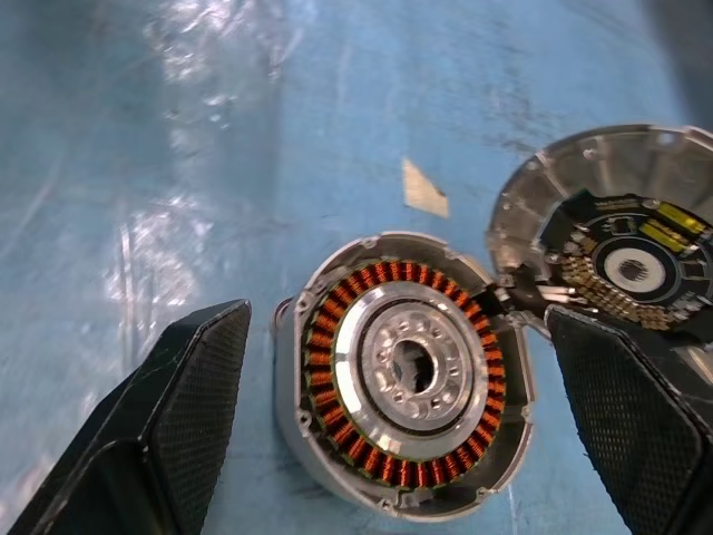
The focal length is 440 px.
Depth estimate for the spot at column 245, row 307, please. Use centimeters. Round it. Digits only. 10
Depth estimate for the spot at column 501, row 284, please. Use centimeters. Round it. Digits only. 16
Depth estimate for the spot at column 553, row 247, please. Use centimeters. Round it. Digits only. 15
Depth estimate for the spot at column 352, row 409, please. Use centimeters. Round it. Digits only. 14
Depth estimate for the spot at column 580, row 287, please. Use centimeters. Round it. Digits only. 14
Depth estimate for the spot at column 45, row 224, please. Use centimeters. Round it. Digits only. 14
